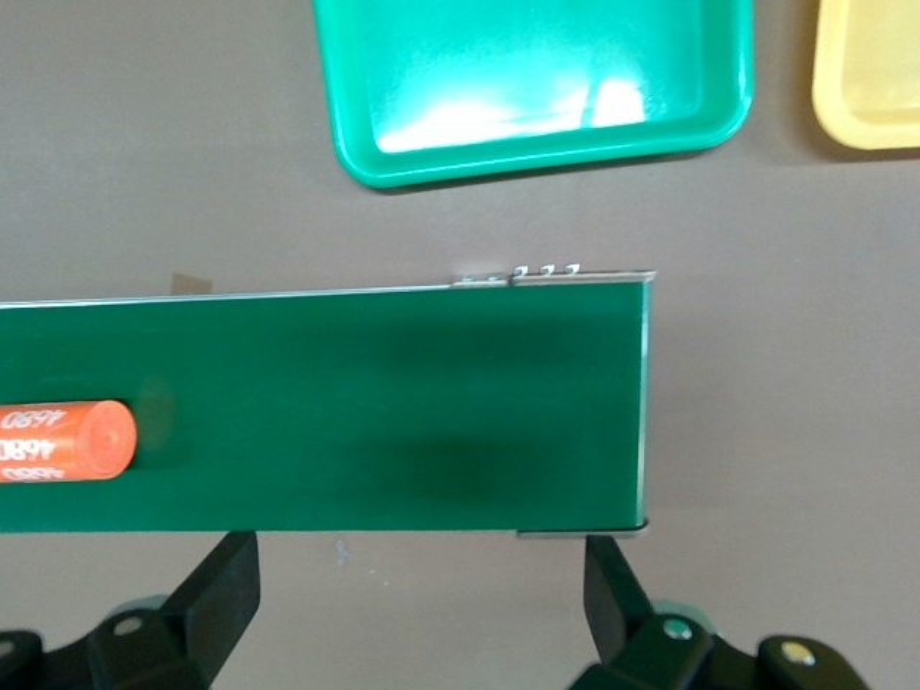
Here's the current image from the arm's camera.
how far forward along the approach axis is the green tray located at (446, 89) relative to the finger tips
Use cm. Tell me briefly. The green tray located at (446, 89) is 21.6 centimeters ahead.
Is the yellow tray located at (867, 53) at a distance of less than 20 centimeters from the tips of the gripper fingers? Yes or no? no
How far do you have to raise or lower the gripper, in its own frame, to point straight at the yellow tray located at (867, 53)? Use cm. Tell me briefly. The gripper should go 21.6 centimeters up.
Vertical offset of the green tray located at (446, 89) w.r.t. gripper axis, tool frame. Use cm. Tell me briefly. About 20.1 centimeters up.
